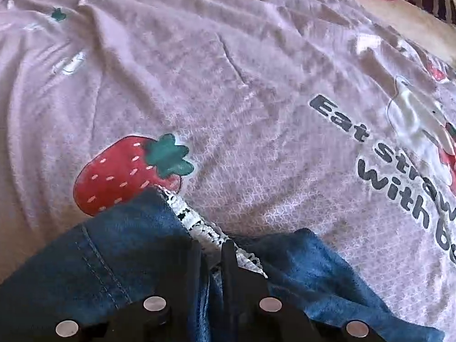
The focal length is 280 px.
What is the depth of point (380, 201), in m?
0.162
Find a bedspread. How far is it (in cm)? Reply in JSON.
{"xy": [209, 75], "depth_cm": 21.6}
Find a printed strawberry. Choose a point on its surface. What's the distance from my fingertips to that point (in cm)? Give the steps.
Where the fingertips would meet: at (210, 260), depth ≈ 12.9 cm
Printed strawberry: at (127, 177), depth ≈ 16.0 cm
Forward = object depth - fingertip depth = 16.0 - 12.9 = 3.1 cm
Right of the fingertips ≈ -4.8 cm
Down from the fingertips ≈ -4.0 cm
Straight-line distance = √(forward² + right² + down²) = √(3.1² + (-4.8)² + (-4.0)²) = 7.0 cm
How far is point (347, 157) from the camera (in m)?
0.180
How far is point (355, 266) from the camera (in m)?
0.137
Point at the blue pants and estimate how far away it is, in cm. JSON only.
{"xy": [137, 257], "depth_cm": 11.0}
